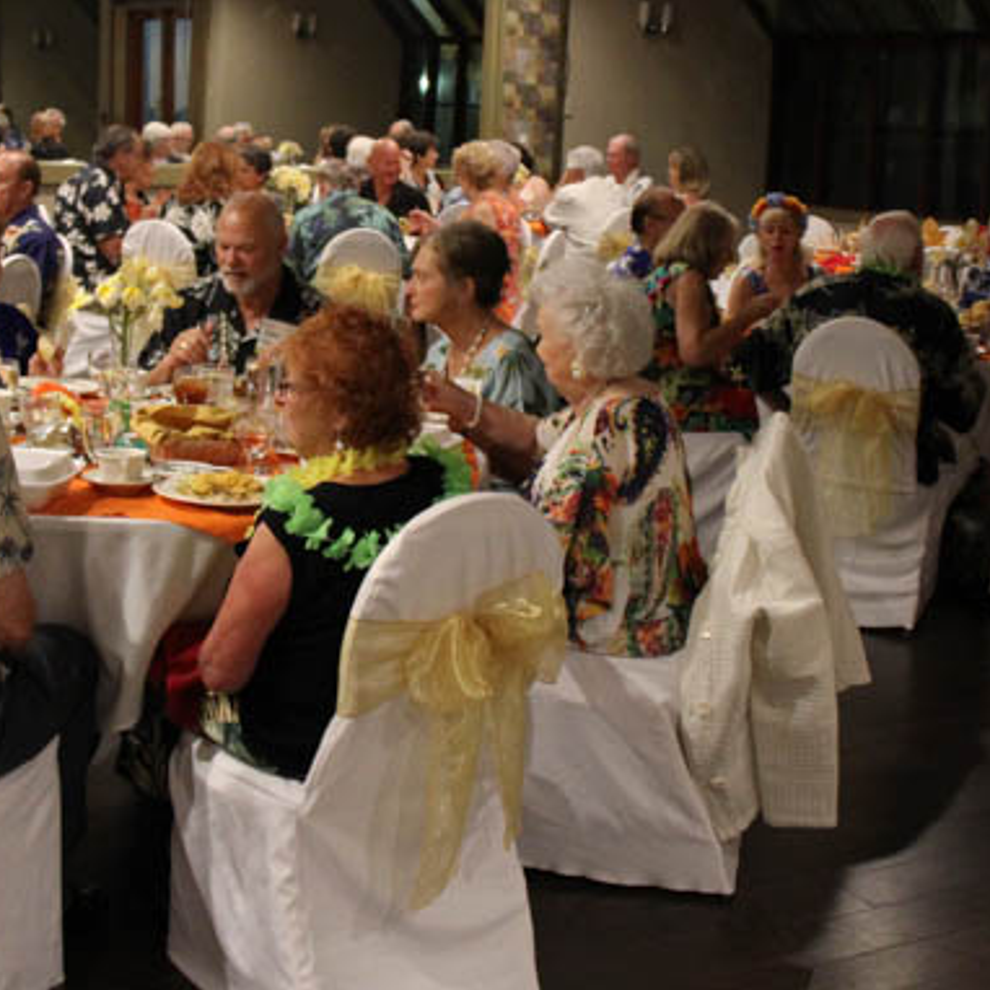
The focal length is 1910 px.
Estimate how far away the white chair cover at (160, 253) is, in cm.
701.6
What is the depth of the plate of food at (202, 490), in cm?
358.4
